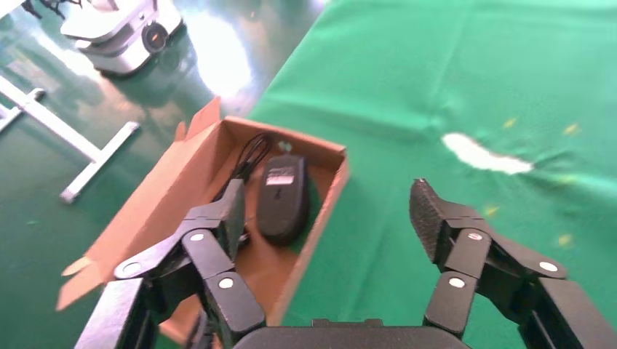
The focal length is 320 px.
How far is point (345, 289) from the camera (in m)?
0.327
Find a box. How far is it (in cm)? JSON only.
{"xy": [161, 196], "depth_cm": 37.5}
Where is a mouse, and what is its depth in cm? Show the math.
Pixel: (282, 196)
Edge pixels: (277, 246), (290, 154)
Span in the image = √((290 − 277)² + (246 − 154)²) = 93 px
True span ≈ 10.3 cm
Depth = focal length × true span ÷ span in the image = 320 × 10.3 ÷ 93 = 35.4 cm
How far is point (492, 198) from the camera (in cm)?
34.6
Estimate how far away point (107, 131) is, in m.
0.532
